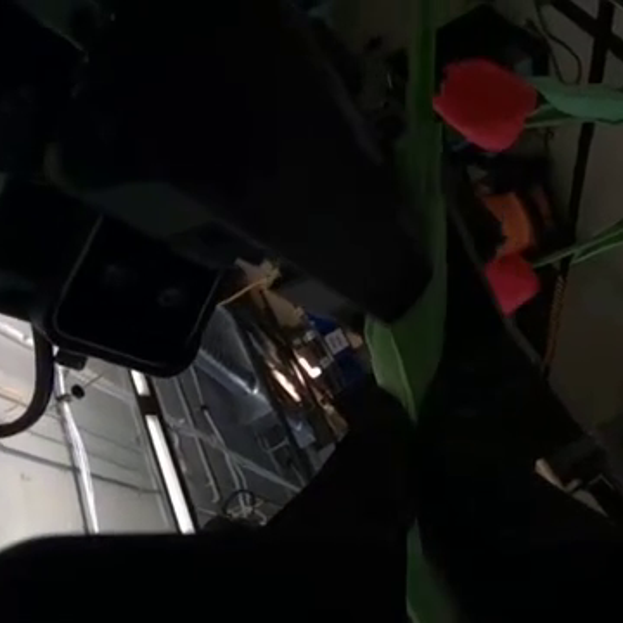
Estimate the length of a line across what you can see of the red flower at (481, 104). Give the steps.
True size ≈ 3.6 cm
Opposite edges: (464, 136), (501, 68)
Size in pixels = √((501 − 464)² + (136 − 68)²) = 77 px
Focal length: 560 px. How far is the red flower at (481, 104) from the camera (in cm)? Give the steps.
Depth = focal length × true size / size in pixels = 560 × 3.6 / 77 = 26.2 cm
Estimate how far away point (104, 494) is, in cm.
356.8
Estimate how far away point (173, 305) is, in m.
0.167
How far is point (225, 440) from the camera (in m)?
5.027
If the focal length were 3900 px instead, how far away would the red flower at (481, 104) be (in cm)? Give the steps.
Depth = focal length × true size / size in pixels = 3900 × 3.6 / 77 = 182.3 cm
